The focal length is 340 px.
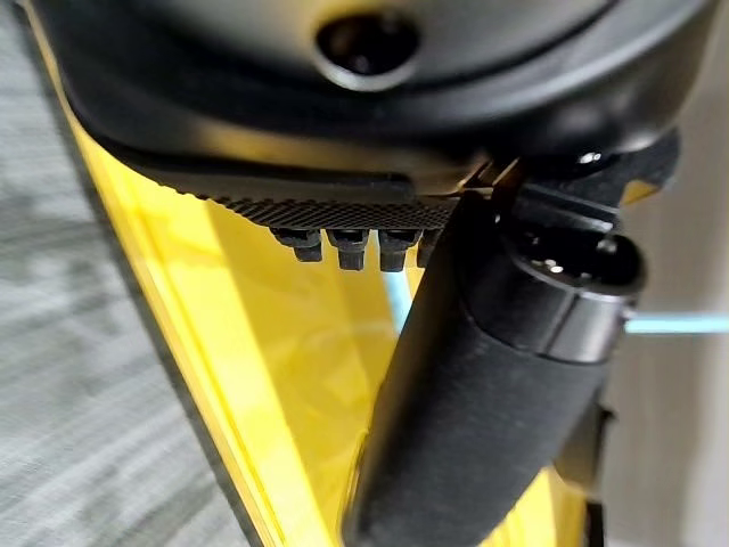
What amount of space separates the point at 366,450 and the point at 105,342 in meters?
0.616

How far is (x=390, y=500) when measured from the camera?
3.06 inches

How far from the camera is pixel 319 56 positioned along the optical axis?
44mm

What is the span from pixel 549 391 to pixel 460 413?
0.053ft

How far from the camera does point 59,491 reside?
19.14 inches

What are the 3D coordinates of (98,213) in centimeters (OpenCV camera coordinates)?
(-43.4, -11.4, 53.6)

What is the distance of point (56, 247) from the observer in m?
0.494

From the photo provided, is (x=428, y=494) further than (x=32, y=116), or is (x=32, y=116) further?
(x=32, y=116)

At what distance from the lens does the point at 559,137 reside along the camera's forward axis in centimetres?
5.0

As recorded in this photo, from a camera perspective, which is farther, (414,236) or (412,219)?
(414,236)

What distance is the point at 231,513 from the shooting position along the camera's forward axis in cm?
70.4

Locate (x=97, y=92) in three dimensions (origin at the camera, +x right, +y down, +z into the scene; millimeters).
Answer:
(-40, -27, 48)

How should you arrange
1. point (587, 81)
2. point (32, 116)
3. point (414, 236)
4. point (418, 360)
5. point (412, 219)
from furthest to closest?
point (32, 116)
point (414, 236)
point (412, 219)
point (418, 360)
point (587, 81)

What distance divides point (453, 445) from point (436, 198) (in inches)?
1.94

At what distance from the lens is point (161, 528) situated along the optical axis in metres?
0.593

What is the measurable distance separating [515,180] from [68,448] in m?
0.690

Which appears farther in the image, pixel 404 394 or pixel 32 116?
pixel 32 116

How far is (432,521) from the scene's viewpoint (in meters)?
0.078

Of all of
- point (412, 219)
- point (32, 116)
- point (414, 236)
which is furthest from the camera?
point (32, 116)

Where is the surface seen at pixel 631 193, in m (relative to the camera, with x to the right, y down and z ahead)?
(0.045, -0.017, 0.062)

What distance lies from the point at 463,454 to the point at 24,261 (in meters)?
0.643

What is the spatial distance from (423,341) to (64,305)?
63.4 centimetres

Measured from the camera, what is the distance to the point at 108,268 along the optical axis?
0.545m
